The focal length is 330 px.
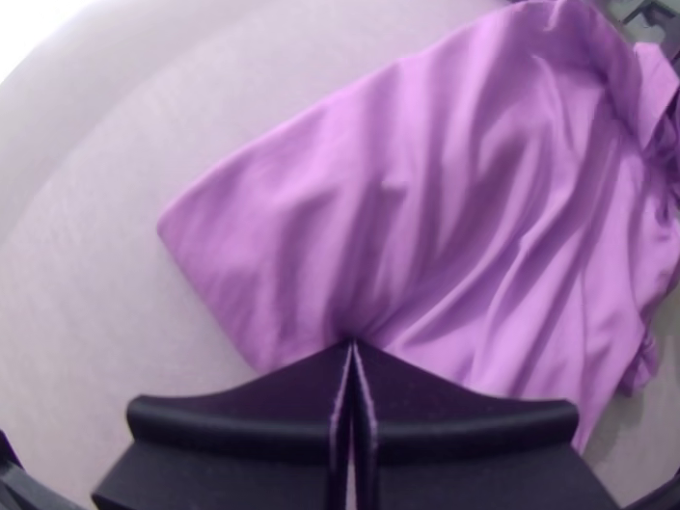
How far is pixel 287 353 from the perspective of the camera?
9.0 cm

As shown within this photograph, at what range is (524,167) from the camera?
4.43 inches

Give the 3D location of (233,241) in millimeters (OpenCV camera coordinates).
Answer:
(-30, -4, 90)

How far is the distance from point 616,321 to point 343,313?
124mm

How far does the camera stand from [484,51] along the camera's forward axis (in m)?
0.12

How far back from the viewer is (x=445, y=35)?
4.50 inches

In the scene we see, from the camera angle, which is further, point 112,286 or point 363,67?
point 363,67

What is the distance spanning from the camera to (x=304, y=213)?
0.309 feet

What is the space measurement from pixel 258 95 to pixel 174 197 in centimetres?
4.2

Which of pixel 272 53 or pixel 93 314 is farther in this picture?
pixel 272 53

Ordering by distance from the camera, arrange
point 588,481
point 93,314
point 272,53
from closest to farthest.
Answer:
point 588,481 < point 93,314 < point 272,53

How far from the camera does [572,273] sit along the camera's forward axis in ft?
0.36

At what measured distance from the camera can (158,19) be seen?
0.10m

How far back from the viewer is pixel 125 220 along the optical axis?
3.33 inches

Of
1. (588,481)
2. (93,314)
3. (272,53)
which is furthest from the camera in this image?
(272,53)

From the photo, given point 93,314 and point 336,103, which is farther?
point 336,103

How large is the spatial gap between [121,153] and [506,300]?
0.453 ft

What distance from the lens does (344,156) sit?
0.322 feet

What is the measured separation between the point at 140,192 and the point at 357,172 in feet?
0.22

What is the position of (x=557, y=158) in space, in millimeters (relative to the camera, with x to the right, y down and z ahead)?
(93, -42, 117)

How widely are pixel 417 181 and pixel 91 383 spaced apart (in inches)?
4.78

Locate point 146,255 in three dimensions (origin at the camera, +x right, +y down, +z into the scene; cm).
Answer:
(-5.6, 0.0, 8.5)

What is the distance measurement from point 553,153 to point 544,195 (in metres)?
0.02
